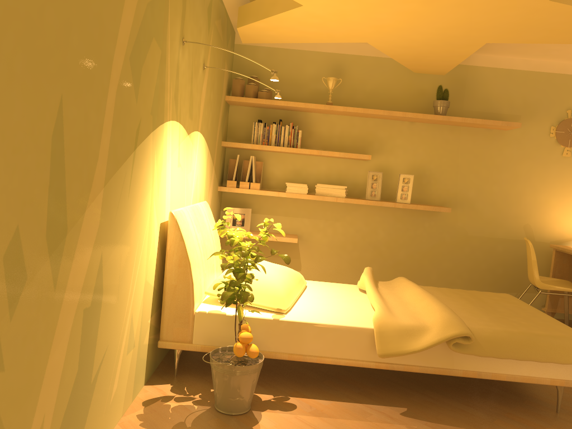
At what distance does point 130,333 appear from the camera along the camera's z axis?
221 centimetres

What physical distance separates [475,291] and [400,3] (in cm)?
203

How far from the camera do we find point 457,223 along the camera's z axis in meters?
4.71

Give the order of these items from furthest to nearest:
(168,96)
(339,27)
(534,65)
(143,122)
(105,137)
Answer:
(534,65)
(339,27)
(168,96)
(143,122)
(105,137)

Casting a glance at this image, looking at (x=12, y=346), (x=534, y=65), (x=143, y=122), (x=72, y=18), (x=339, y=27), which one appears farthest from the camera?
(x=534, y=65)

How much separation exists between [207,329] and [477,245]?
311cm

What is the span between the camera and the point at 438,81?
15.1ft

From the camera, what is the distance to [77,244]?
156 cm

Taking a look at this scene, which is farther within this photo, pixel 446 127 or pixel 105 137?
pixel 446 127

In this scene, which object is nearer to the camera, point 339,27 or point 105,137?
point 105,137

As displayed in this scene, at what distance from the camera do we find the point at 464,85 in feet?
15.1

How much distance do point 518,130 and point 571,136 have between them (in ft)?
1.61

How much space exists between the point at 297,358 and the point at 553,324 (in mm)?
1502

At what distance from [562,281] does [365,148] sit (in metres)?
2.08

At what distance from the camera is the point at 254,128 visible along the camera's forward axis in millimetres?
4437

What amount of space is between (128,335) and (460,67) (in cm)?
384

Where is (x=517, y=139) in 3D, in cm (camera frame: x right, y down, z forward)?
(217, -70, 464)

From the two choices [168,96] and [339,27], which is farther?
[339,27]

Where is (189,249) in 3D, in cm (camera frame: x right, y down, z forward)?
(-51, 18, 261)

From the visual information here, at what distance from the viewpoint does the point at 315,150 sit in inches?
172

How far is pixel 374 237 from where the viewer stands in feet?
15.5

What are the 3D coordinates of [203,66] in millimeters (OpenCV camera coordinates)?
(-542, -976, 3259)

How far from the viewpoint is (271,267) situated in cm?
310
